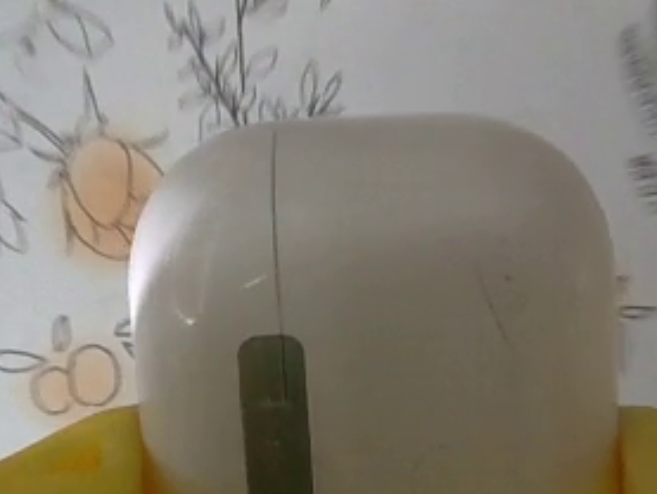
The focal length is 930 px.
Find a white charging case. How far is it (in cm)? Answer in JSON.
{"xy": [375, 300], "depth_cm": 7.6}
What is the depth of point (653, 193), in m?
0.132
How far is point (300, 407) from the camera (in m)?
0.076
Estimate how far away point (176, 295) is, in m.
0.077
